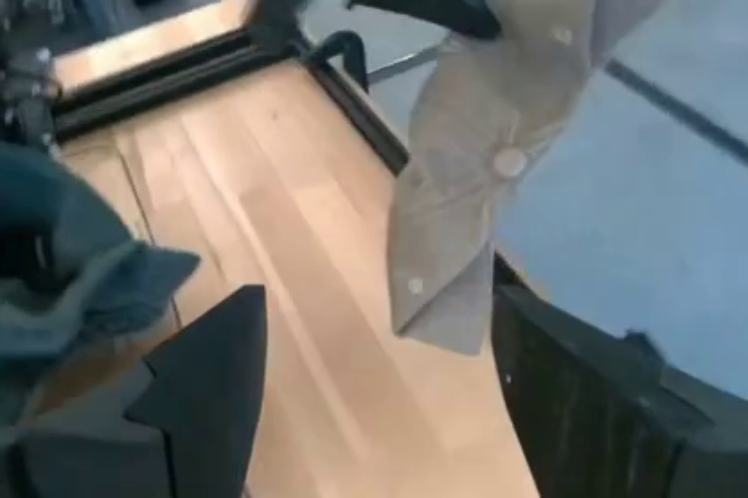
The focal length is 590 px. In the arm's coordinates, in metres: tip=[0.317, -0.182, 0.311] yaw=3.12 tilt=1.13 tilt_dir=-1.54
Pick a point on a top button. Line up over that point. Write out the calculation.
Top button: pixel (511, 164)
Where the gripper would land: below the picture
Offset right in the picture ≈ 0.073 m
Offset up in the picture ≈ 0.170 m
Picture right, in the arm's axes = (cos(yaw), sin(yaw)) = (cos(3.12), sin(3.12)) = (-1.000, 0.022)
Picture up, in the arm's axes = (-sin(yaw), cos(yaw)) = (-0.022, -1.000)
Move = offset right × picture right + offset up × picture up = 0.073 × (-1.000, 0.022) + 0.170 × (-0.022, -1.000) = (-0.077, -0.168) m
Goal = tip + move = (0.317, -0.182) + (-0.077, -0.168) = (0.240, -0.350) m
Distance to move = √((-0.077)² + (-0.168)²) = 0.185 m
Lined up before moving (within 0.02 m)? 0.185 ≥ 0.02, so no
